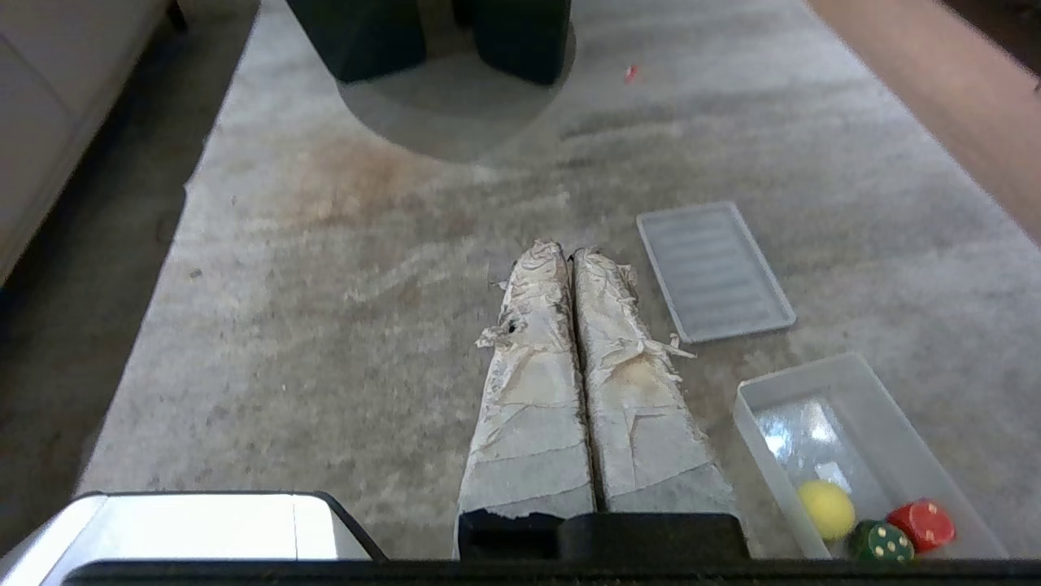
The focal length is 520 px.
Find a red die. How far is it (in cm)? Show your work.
Location: (920, 525)
Edge pixels: (906, 534), (948, 513)
Apparent size = √((948 - 906)² + (534 - 513)²) = 47 px
Physical size ≈ 5.3 cm
Distance = focal length · physical size / apparent size = 520 · 5.3 / 47 = 58.6 cm
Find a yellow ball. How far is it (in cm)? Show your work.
Location: (825, 509)
Edge pixels: (809, 518), (849, 498)
Apparent size = √((849 - 809)² + (518 - 498)²) = 45 px
Physical size ≈ 5.4 cm
Distance = focal length · physical size / apparent size = 520 · 5.4 / 45 = 62.4 cm
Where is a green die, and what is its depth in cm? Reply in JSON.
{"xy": [882, 543], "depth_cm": 58.3}
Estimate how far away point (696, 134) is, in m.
1.091
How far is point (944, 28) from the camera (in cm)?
126.0
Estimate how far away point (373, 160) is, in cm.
112.7
